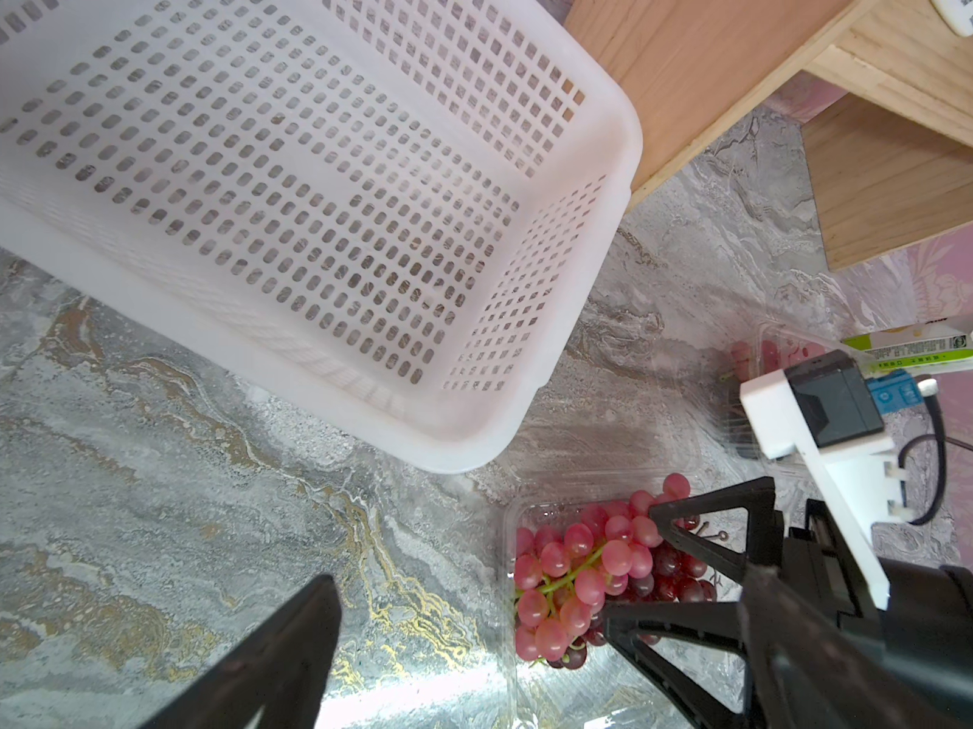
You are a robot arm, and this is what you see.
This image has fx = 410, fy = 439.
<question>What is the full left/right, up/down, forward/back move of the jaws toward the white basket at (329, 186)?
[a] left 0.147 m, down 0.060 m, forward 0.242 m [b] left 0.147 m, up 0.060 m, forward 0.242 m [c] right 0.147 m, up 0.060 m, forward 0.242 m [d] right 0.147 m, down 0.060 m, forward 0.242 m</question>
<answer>b</answer>
